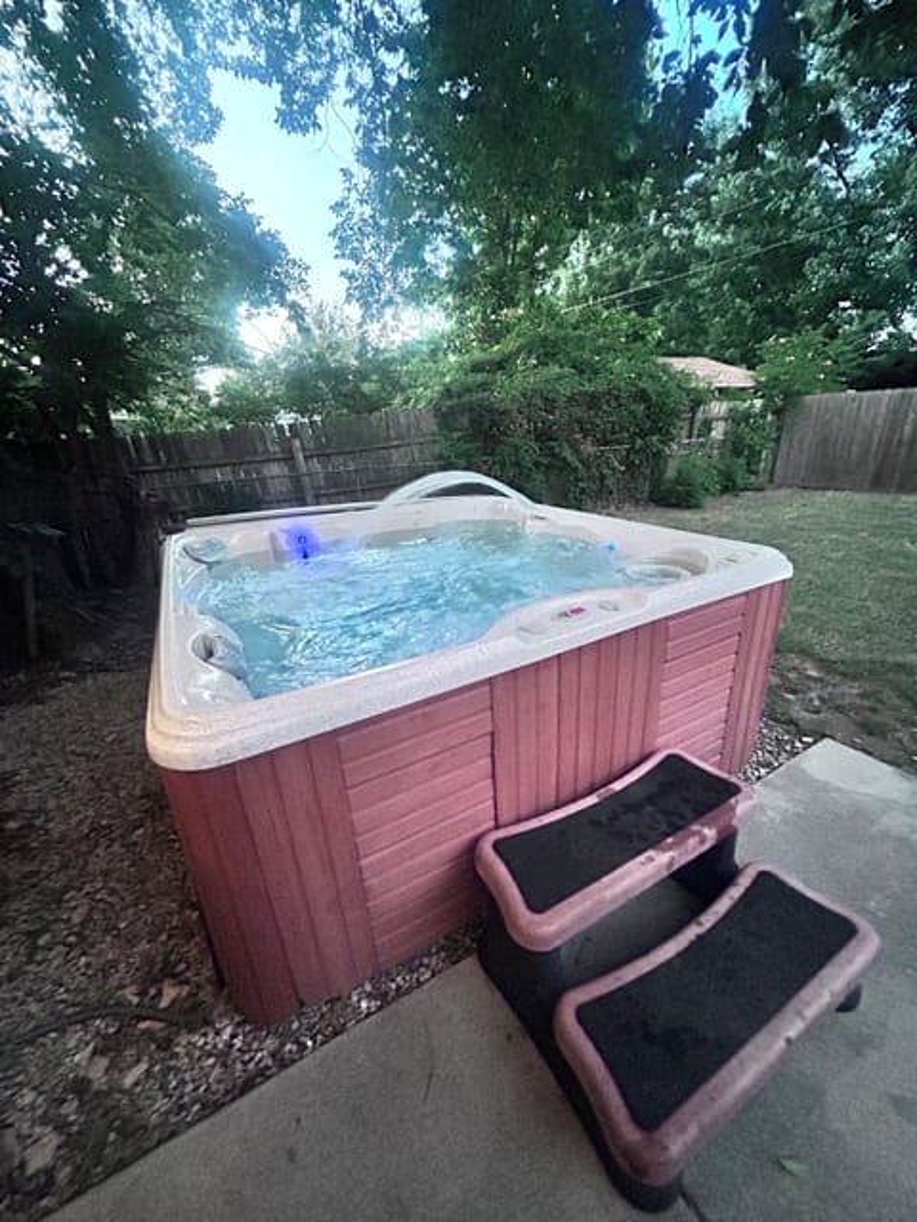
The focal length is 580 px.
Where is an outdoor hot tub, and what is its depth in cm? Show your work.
Location: (434, 724)
Edges: (176, 821), (778, 552)
Apparent size = √((778 − 176)² + (821 − 552)²) = 659 px
Actual size ≈ 195.0 cm
Distance from the camera = focal length × actual size / apparent size = 580 × 195.0 / 659 = 171.6 cm
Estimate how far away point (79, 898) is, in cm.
192.1
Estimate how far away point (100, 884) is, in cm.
195.9
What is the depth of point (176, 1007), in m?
1.64
